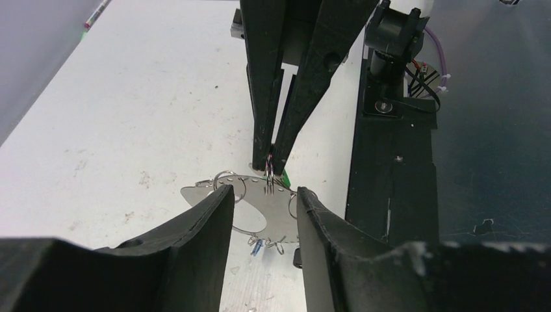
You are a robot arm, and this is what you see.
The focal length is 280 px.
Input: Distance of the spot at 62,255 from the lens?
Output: 4 cm
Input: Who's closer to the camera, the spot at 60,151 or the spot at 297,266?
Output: the spot at 297,266
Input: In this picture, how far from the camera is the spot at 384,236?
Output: 41 cm
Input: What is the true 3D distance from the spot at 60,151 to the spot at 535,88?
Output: 91 cm
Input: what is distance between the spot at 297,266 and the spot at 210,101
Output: 36 cm
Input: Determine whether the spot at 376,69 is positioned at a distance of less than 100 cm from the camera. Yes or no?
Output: yes
